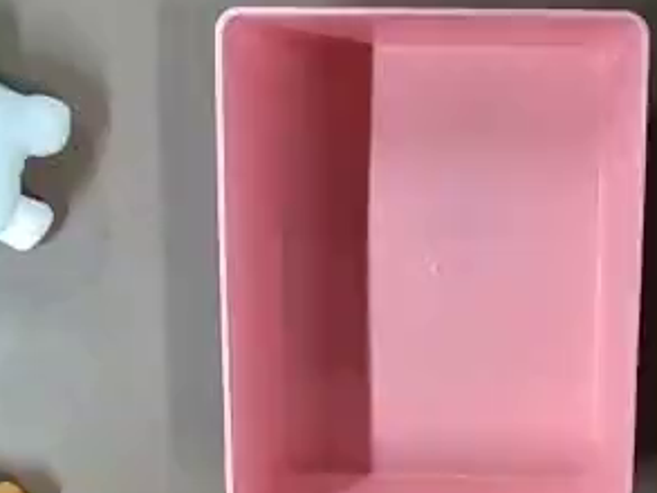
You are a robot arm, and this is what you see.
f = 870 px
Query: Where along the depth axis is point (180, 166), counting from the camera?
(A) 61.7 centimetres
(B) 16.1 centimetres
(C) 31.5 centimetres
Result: (A)
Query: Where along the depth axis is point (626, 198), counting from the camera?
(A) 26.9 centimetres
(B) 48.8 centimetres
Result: (B)
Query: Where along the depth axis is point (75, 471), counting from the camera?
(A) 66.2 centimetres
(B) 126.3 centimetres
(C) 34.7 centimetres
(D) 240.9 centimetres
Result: (A)
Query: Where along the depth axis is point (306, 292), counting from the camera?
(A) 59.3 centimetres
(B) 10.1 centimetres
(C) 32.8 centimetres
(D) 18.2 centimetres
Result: (A)
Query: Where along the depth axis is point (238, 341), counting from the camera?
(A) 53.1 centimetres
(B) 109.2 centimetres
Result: (A)
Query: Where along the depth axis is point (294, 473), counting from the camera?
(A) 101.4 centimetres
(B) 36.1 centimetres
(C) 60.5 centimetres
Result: (C)
